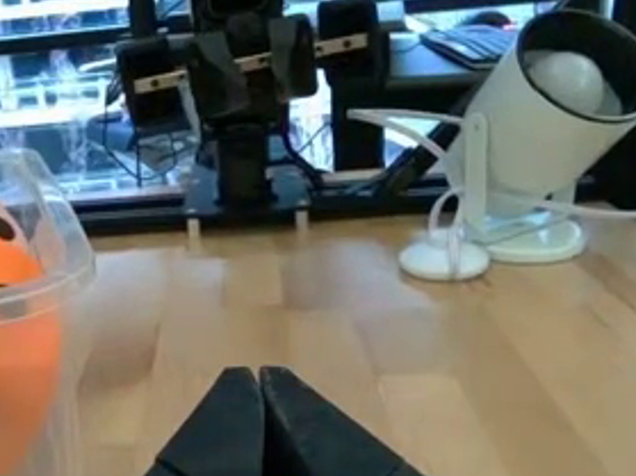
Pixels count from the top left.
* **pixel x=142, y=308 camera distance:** 672 millimetres
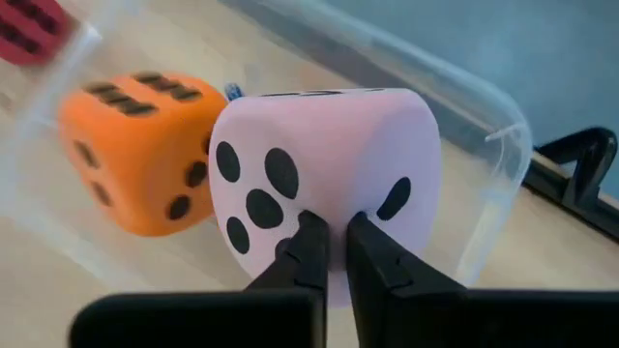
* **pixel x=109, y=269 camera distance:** 308 millimetres
